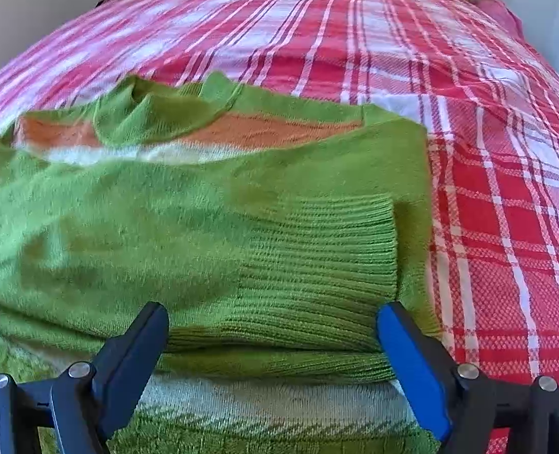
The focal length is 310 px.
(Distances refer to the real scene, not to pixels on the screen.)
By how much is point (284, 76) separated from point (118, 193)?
0.199 metres

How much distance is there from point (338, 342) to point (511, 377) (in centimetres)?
9.5

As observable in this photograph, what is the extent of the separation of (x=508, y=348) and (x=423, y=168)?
0.368 feet

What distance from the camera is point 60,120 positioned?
0.819 feet

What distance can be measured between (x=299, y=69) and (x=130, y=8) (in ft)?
2.529

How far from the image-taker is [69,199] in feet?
0.528

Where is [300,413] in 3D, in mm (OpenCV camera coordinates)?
(8, 67, 98)

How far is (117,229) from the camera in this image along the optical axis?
144 mm

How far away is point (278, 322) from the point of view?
0.109 m

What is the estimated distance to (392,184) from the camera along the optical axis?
0.513 ft

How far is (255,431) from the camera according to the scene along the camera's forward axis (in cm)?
9.3

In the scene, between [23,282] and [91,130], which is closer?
[23,282]

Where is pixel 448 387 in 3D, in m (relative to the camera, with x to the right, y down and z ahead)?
(0.044, 0.041, 0.064)

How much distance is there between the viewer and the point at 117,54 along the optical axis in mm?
386

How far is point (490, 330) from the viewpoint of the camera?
4.88 inches

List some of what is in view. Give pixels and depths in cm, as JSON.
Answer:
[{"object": "folded ribbed cuff", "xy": [319, 257], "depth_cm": 12.6}, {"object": "sweater", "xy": [147, 218], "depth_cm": 15.1}]

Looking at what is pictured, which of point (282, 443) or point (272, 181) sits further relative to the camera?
point (272, 181)

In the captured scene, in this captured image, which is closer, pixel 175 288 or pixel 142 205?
pixel 175 288
